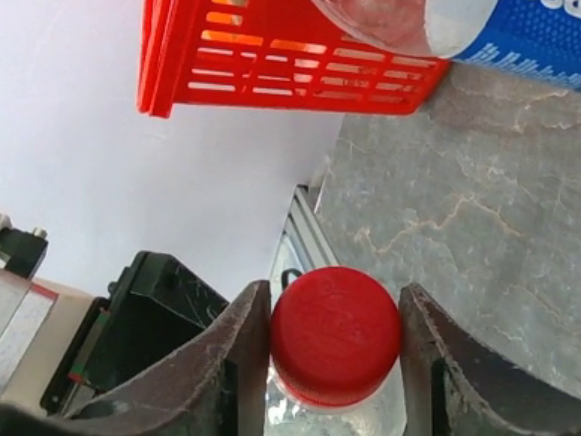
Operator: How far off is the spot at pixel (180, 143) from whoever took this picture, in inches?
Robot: 30.2 inches
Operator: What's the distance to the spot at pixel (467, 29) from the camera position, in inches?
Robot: 8.5 inches
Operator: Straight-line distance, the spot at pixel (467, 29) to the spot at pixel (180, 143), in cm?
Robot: 58.9 centimeters
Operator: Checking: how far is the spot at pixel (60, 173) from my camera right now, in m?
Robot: 0.754 meters
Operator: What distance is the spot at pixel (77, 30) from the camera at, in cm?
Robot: 67.8 centimeters
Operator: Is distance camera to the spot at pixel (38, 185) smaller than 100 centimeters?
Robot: Yes
